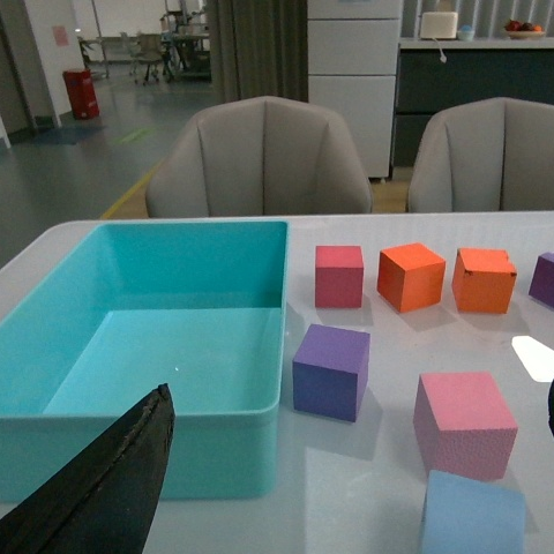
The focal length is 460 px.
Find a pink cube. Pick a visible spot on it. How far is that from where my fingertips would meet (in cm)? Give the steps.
Where the fingertips would meet: pixel (346, 381), depth ≈ 10.2 cm
Pink cube: pixel (338, 264), depth ≈ 55.6 cm
Forward = object depth - fingertip depth = 55.6 - 10.2 = 45.4 cm
Right of the fingertips ≈ 3.0 cm
Down from the fingertips ≈ -4.4 cm
Distance = √(forward² + right² + down²) = √(45.4² + 3.0² + (-4.4)²) = 45.7 cm
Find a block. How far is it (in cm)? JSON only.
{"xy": [464, 421], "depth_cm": 33.7}
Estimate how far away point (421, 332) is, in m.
0.540
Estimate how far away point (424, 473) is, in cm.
37.3
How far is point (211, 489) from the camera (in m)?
0.341
